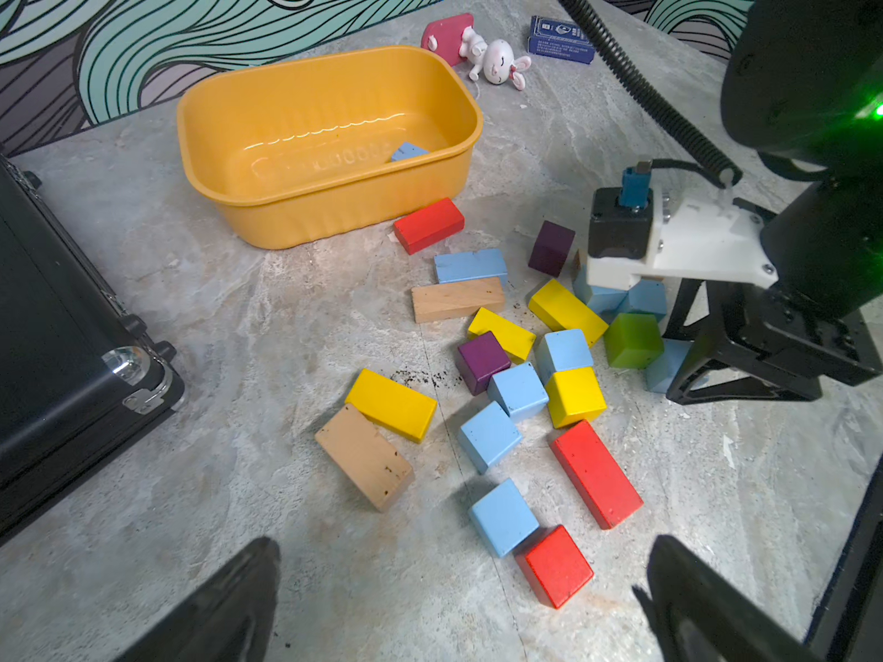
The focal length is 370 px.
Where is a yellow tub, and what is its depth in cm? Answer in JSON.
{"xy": [307, 212], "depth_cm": 30.0}
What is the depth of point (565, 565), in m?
0.207
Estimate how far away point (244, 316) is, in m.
0.300
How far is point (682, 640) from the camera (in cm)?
8.2
